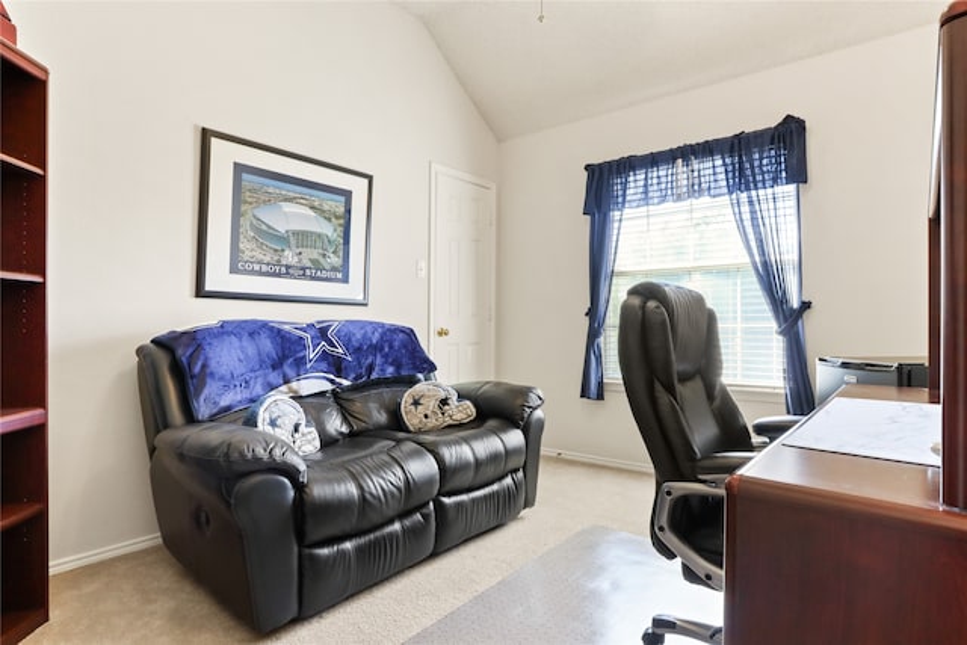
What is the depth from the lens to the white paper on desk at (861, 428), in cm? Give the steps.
Opposite edges: (781, 441), (941, 462)
Actual size across the view ~ 30.0 cm
Apparent size = sqrt((941 - 781)**2 + (462 - 441)**2) = 161 px
Focal length ~ 520 px
Distance from the camera = focal length * actual size / apparent size = 520 * 30.0 / 161 = 96.9 cm
